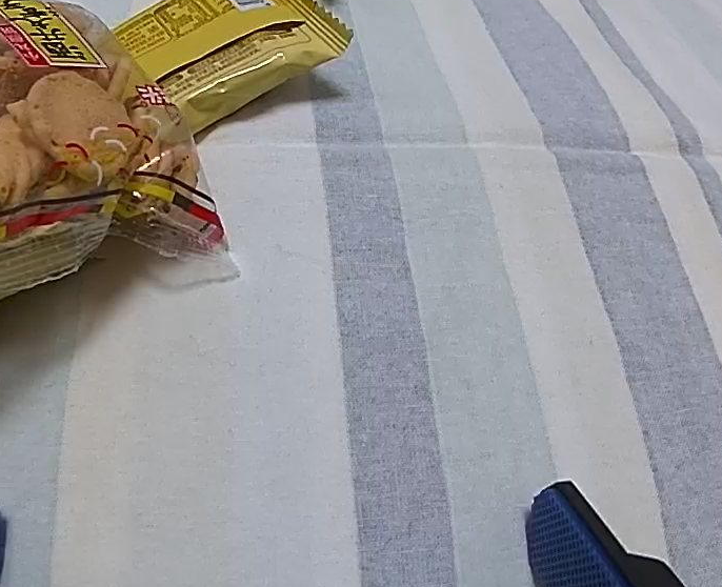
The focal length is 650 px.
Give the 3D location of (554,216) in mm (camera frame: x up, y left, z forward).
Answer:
(19, -49, 156)

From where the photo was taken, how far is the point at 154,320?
0.125 m

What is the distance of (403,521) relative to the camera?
0.108 meters

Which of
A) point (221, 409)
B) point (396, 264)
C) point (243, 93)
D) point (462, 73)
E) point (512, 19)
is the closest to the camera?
point (221, 409)

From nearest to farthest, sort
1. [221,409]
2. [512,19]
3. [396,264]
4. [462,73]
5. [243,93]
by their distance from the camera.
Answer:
[221,409], [396,264], [243,93], [462,73], [512,19]

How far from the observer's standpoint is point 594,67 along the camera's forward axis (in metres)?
0.204

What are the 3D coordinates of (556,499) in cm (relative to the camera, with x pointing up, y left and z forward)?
(-3.4, -3.4, 10.3)

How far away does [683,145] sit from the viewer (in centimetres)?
18.4

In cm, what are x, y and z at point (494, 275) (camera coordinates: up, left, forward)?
(0.4, -3.0, 14.3)

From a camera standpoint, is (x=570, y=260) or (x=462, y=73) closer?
(x=570, y=260)

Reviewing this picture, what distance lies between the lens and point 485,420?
122 millimetres

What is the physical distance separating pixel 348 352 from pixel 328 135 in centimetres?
6.5

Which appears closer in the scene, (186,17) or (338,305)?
(338,305)

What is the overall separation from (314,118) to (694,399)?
11.7 centimetres

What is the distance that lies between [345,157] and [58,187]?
7.5cm

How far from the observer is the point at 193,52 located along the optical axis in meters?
0.165

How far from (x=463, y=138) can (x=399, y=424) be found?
0.279 ft

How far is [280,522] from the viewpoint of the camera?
0.105 meters

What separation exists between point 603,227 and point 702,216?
0.038m

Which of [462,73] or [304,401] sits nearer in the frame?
[304,401]

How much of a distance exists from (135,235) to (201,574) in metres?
0.074

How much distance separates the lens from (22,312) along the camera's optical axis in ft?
0.399

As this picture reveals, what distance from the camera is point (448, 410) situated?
12.2 centimetres
